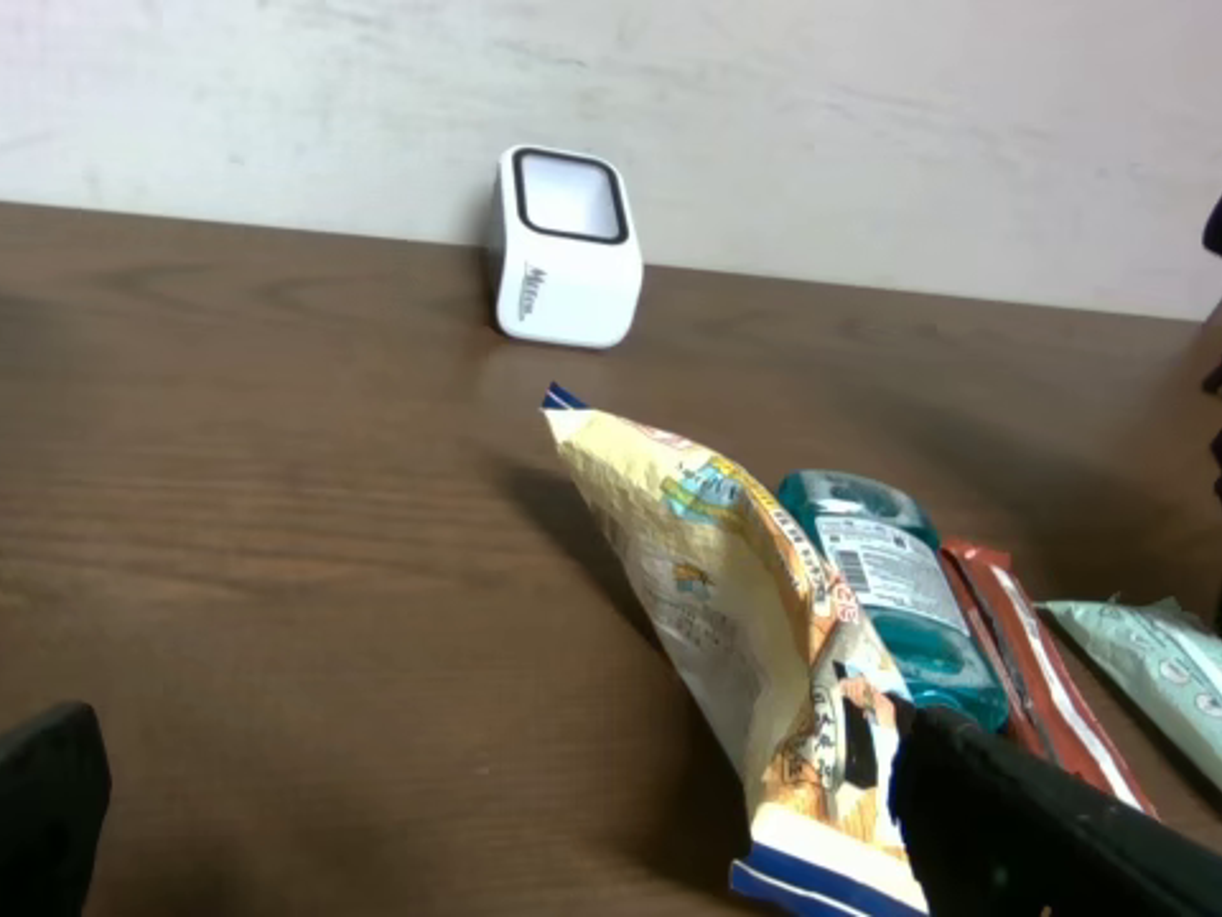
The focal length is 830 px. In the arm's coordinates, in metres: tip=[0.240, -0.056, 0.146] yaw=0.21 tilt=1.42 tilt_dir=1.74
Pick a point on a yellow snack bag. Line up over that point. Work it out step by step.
Yellow snack bag: pixel (770, 638)
Where the gripper would land: below the picture
Gap right in the picture ≈ 0.103 m
Gap up in the picture ≈ 0.112 m
Picture right, in the arm's axes = (cos(yaw), sin(yaw)) = (cos(0.21), sin(0.21)) = (0.978, 0.208)
Picture up, in the arm's axes = (-sin(yaw), cos(yaw)) = (-0.208, 0.978)
Move = gap right × picture right + gap up × picture up = 0.103 × (0.978, 0.208) + 0.112 × (-0.208, 0.978) = (0.077, 0.131) m
Goal = tip + move = (0.240, -0.056) + (0.077, 0.131) = (0.317, 0.075) m
Distance to move = √(0.077² + 0.131²) = 0.152 m
Lined up already (within 0.02 m)? 0.152 ≥ 0.02, so no
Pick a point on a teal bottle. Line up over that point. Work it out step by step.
Teal bottle: pixel (871, 531)
Where the gripper would land: below the picture
Gap right in the picture ≈ 0.198 m
Gap up in the picture ≈ 0.223 m
Picture right, in the arm's axes = (cos(yaw), sin(yaw)) = (cos(0.21), sin(0.21)) = (0.978, 0.208)
Picture up, in the arm's axes = (-sin(yaw), cos(yaw)) = (-0.208, 0.978)
Move = gap right × picture right + gap up × picture up = 0.198 × (0.978, 0.208) + 0.223 × (-0.208, 0.978) = (0.147, 0.259) m
Goal = tip + move = (0.240, -0.056) + (0.147, 0.259) = (0.387, 0.203) m
Distance to move = √(0.147² + 0.259²) = 0.298 m
Lined up already (within 0.02 m)? 0.298 ≥ 0.02, so no
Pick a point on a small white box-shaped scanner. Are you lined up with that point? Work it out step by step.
Small white box-shaped scanner: pixel (566, 253)
Where the gripper would land: below the picture
Gap right in the picture ≈ 0.064 m
Gap up in the picture ≈ 0.418 m
Picture right, in the arm's axes = (cos(yaw), sin(yaw)) = (cos(0.21), sin(0.21)) = (0.978, 0.208)
Picture up, in the arm's axes = (-sin(yaw), cos(yaw)) = (-0.208, 0.978)
Move = gap right × picture right + gap up × picture up = 0.064 × (0.978, 0.208) + 0.418 × (-0.208, 0.978) = (-0.024, 0.422) m
Goal = tip + move = (0.240, -0.056) + (-0.024, 0.422) = (0.216, 0.366) m
Distance to move = √((-0.024)² + 0.422²) = 0.423 m
Lined up (within 0.02 m)? 0.423 ≥ 0.02, so no
